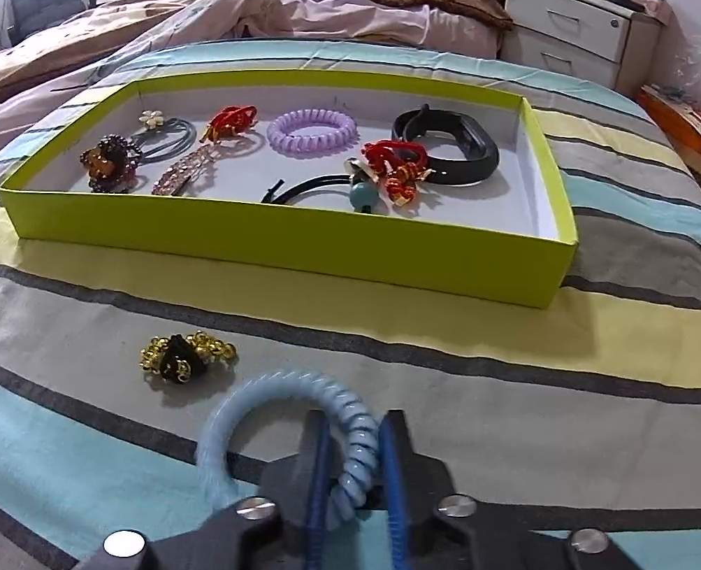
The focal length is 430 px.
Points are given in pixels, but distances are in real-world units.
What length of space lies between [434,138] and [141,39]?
2.264 ft

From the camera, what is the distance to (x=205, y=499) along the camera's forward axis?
108mm

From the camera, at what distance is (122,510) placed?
0.103 metres

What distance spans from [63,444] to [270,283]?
0.100m

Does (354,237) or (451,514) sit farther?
(354,237)

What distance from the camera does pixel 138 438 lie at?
121 mm

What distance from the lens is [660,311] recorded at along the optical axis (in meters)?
0.158

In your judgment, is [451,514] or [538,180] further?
[538,180]

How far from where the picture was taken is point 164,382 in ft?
0.447

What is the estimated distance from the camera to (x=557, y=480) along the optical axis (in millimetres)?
112

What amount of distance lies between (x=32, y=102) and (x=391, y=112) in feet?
2.080

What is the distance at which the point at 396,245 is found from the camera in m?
0.151

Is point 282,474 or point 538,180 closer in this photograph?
point 282,474

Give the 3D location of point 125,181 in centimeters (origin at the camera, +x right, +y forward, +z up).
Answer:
(-12.6, 21.5, 6.0)

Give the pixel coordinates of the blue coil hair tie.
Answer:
(284,407)

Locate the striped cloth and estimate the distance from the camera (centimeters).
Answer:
(564,337), 15.1 centimeters

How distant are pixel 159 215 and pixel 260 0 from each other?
31.34 inches

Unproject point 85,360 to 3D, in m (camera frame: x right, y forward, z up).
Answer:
(-0.102, 0.141, -0.027)

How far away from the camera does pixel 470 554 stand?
0.064 m

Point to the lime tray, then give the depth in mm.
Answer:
(284, 239), 159 mm
